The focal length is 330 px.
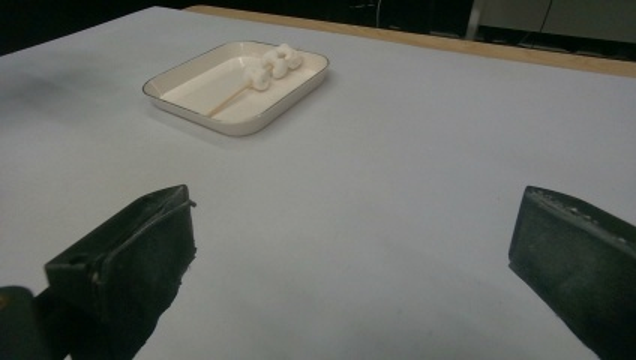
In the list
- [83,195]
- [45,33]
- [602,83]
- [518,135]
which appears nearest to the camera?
[83,195]

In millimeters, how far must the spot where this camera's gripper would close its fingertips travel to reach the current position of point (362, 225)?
94

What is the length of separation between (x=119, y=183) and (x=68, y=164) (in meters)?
0.062

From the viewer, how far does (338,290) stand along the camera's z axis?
6.70 inches

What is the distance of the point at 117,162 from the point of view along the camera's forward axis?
10.35 inches

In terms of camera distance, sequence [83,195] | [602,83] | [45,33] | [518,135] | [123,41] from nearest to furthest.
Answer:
[83,195]
[518,135]
[602,83]
[123,41]
[45,33]

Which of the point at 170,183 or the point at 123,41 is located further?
the point at 123,41

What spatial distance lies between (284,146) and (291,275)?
0.120m

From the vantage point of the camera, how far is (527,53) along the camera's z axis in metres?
0.407

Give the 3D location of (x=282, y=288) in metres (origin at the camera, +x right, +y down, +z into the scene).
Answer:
(-0.018, 0.058, 0.173)

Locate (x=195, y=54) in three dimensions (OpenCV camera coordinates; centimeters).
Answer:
(-16.0, -16.4, 42.7)

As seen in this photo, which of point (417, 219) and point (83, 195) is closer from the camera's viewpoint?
point (417, 219)

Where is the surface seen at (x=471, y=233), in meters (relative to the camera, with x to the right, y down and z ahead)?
(0.091, 0.032, 0.192)

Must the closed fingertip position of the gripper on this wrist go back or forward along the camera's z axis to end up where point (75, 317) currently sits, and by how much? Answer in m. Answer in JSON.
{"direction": "back", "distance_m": 0.057}

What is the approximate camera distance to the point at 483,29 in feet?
5.304

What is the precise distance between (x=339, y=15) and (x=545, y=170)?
5.428 ft

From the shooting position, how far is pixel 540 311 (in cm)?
15.6

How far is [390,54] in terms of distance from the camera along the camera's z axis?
1.279ft

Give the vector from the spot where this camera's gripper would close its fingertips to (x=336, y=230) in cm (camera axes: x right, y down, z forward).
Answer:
(0.3, 2.4, 8.8)

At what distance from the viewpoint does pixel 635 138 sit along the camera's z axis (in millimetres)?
249

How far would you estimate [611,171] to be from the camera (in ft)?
0.733

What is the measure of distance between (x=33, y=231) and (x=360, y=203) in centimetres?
21.6

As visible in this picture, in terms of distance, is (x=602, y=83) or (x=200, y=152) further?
(x=602, y=83)

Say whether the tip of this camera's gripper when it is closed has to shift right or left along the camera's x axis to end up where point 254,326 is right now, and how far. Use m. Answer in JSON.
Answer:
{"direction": "left", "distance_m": 0.040}

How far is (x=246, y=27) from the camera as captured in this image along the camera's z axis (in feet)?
1.633

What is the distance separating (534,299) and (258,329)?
0.449 feet

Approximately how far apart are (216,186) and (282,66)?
0.182 m
